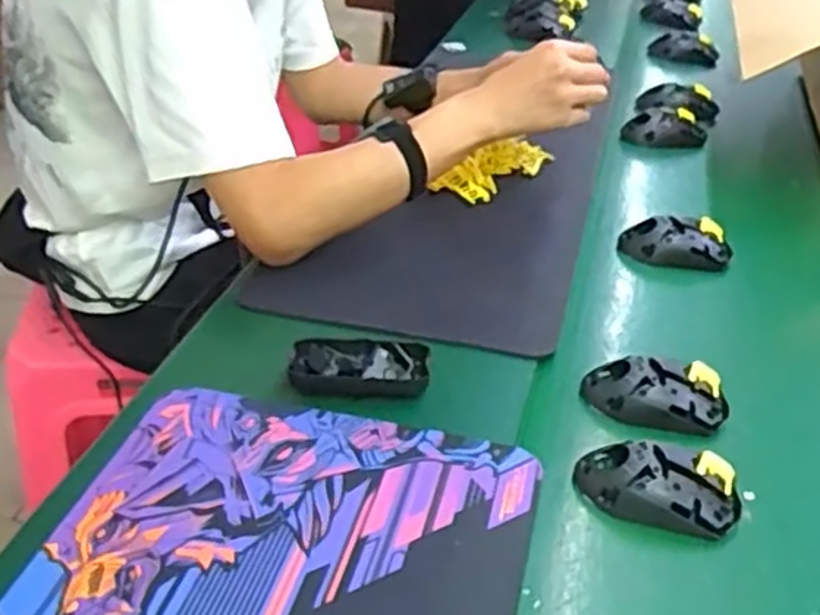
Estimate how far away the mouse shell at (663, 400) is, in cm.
69.2
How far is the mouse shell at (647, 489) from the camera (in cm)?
60.6
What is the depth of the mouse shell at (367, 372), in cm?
67.1
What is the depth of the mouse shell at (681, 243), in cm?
89.0
